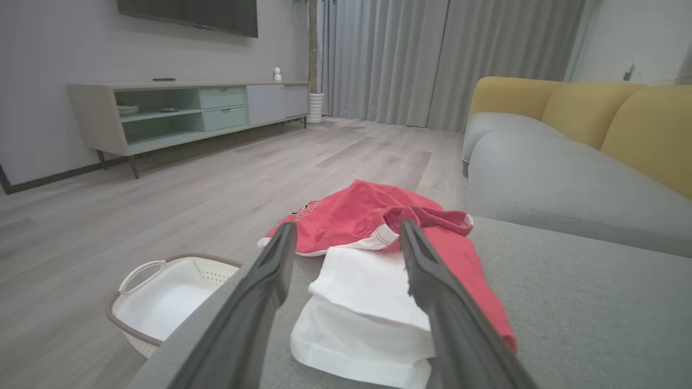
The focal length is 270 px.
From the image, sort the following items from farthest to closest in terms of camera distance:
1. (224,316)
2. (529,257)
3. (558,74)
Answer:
(558,74), (529,257), (224,316)

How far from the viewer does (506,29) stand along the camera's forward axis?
295.8 cm

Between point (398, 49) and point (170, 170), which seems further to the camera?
point (398, 49)

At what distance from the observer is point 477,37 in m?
3.091

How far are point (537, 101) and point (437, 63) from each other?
1.433m

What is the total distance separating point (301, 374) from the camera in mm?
219

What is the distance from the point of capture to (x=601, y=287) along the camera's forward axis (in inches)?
11.80

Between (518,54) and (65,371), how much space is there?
13.823 feet

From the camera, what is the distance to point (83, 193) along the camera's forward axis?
131.9 cm

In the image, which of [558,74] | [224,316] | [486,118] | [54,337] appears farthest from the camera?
[558,74]

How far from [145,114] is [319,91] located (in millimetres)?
2647

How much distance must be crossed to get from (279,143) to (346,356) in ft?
7.739

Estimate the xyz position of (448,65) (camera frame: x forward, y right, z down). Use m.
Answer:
(3.312, 1.304, -1.788)

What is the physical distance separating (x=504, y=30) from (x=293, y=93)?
8.352 feet

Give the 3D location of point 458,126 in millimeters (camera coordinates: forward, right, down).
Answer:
(3546, 1518, -1075)

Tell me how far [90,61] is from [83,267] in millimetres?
1335

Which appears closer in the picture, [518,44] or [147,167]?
[147,167]

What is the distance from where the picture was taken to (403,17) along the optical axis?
3.278 meters

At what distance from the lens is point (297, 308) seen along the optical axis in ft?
0.911

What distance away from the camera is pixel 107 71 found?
59.95 inches

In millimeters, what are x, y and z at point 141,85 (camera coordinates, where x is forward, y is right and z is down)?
(1457, -1163, -687)

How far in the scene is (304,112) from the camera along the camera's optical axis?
9.868 ft

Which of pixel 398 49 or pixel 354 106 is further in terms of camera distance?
pixel 354 106
